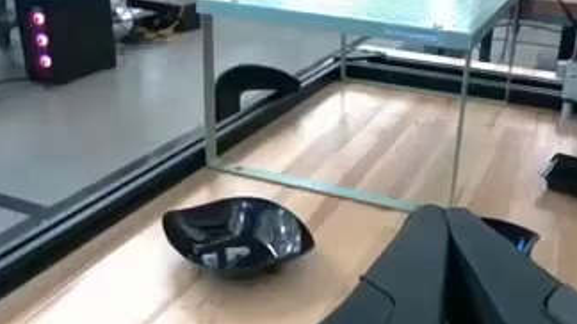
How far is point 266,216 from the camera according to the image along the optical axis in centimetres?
42.0

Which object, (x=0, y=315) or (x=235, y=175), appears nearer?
(x=0, y=315)

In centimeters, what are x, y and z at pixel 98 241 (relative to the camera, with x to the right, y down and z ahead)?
(-13.0, 5.5, 44.0)

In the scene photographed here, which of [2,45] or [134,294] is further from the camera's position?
[2,45]

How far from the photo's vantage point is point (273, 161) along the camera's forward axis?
1.829ft

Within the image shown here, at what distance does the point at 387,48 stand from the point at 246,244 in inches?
20.90

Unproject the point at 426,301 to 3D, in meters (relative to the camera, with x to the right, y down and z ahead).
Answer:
(0.017, 0.017, 0.068)

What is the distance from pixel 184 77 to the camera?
3.668 metres

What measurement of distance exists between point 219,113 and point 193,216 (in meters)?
0.245

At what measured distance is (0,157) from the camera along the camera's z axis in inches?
104.13

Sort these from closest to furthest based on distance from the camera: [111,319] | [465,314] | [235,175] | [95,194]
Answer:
1. [465,314]
2. [111,319]
3. [95,194]
4. [235,175]

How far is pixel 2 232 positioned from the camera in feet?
6.914

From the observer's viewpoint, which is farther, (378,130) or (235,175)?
(378,130)

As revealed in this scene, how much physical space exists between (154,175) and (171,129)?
2452mm

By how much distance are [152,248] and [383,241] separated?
16.3 cm

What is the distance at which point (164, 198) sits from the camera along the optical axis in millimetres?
493

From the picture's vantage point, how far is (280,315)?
35.9 centimetres

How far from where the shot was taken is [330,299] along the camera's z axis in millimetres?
371

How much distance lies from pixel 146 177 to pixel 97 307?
0.462 feet

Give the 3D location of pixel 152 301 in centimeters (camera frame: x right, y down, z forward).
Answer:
(-8.0, 8.5, 37.6)

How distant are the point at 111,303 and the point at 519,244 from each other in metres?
0.256

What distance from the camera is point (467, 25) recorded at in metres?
0.413

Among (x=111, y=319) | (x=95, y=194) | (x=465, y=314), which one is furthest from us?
(x=95, y=194)
